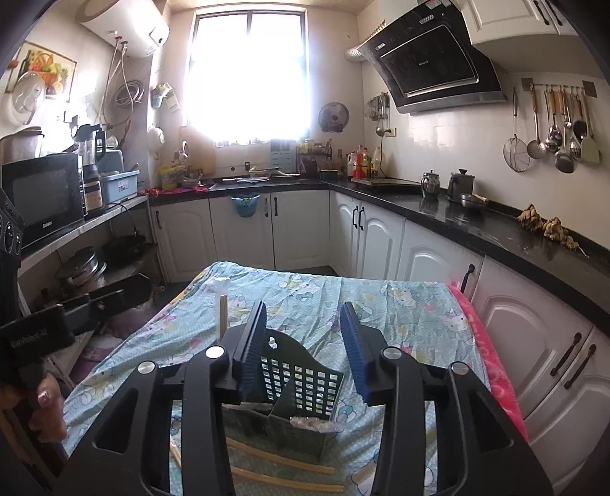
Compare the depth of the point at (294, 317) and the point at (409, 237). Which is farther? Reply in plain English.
Comparing how far the point at (294, 317) and the point at (409, 237) are from the camera, the farther is the point at (409, 237).

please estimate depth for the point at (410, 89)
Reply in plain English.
The picture puts the point at (410, 89) at a depth of 110.9 cm.

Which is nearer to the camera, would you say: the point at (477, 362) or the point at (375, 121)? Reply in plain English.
Looking at the point at (477, 362) and the point at (375, 121), the camera sits closer to the point at (477, 362).

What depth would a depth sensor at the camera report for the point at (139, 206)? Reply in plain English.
The camera's distance to the point at (139, 206) comes out to 126.6 cm.

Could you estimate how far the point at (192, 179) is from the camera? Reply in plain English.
In camera coordinates, the point at (192, 179) has a depth of 162.1 cm.

